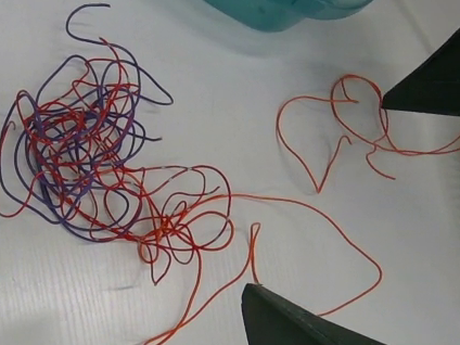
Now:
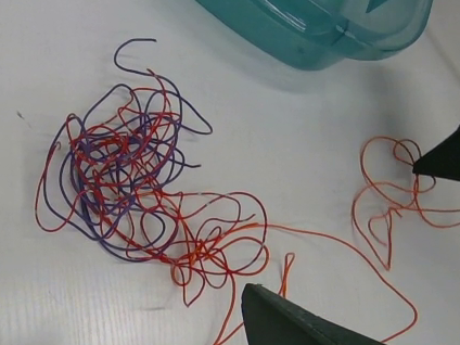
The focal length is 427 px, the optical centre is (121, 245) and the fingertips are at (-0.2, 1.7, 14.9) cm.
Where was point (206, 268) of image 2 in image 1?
[173, 244]
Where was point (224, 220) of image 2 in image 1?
[188, 194]
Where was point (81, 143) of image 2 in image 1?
[35, 122]
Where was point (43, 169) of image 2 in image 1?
out of view
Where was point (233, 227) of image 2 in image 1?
[199, 200]
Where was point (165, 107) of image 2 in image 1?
[121, 79]
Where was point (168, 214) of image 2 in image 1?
[131, 191]
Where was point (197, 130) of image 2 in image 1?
[158, 101]
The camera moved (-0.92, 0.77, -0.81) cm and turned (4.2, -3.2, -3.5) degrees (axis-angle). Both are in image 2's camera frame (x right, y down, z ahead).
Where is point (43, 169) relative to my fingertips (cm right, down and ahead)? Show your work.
In image 1: out of view, so can't triangulate
Depth ≈ 31.2 cm
Right of the camera = (x - centre x) * depth / focal length = (43 - 121) * 31.2 / 427 = -5.7 cm
Down from the camera = (y - centre y) * depth / focal length = (169 - 245) * 31.2 / 427 = -5.6 cm
From the fingertips = (right, down, depth) - fingertips = (-5.7, -5.6, 31.2) - (-0.2, 1.7, 14.9) = (-5.5, -7.3, 16.3) cm
Between the fingers? no
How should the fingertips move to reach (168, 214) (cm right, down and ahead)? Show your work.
In image 1: (131, 191)
Lens distortion: small
With the camera's turn undone = (131, 191) rotated by (-4.2, 3.2, 3.5) degrees = (157, 224)
Disparity in x = 157 - 168 = -11 px
Pixels from centre = 157 - 121 = 36 px
Depth = (focal length * move right - pixels from centre * move ahead) / disparity = (427 * (-0.92) - 36 * (-0.81)) / (-11) = (-392.84 - (-29.16)) / (-11) = -363.68 / (-11) = 33.1 cm
Right of the camera = (x - centre x) * depth / focal length = (168 - 121) * 33.1 / 427 = 3.6 cm
Down from the camera = (y - centre y) * depth / focal length = (214 - 245) * 33.1 / 427 = -2.4 cm
From the fingertips = (right, down, depth) - fingertips = (3.6, -2.4, 33.1) - (-0.2, 1.7, 14.9) = (3.8, -4.1, 18.2) cm
Between the fingers? no
